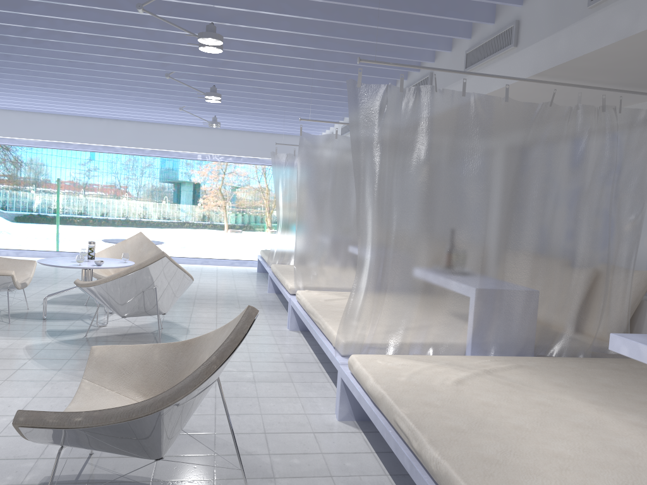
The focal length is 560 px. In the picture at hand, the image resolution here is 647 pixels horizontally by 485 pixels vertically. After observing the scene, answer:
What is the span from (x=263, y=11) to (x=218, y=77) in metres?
2.47

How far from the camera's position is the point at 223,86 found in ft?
21.2

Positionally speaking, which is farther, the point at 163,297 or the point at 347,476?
the point at 163,297

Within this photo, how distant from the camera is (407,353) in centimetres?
314

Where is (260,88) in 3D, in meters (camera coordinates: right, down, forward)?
(-0.73, -1.81, 6.55)

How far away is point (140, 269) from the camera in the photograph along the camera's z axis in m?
4.17

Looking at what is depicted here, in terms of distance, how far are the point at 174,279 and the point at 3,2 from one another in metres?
2.38

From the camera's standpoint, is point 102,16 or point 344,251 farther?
point 344,251

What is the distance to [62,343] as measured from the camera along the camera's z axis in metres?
4.28

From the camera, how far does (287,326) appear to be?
17.5ft

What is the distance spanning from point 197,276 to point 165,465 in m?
6.30

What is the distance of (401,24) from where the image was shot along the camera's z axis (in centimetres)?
395

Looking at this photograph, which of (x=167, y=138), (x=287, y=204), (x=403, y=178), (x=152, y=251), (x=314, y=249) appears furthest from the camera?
(x=167, y=138)

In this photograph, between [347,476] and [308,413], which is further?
[308,413]

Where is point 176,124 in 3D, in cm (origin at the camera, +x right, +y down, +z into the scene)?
(-256, -206, 976)

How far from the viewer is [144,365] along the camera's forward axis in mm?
2514

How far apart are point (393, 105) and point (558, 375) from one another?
1.65 meters

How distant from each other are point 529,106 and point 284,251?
4643 millimetres

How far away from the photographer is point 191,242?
11.7m

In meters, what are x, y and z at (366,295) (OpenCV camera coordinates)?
(0.24, 0.29, 3.08)

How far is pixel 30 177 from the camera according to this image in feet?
36.3

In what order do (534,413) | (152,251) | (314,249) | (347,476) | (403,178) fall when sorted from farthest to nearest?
1. (152,251)
2. (314,249)
3. (403,178)
4. (347,476)
5. (534,413)

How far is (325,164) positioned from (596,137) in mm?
2529
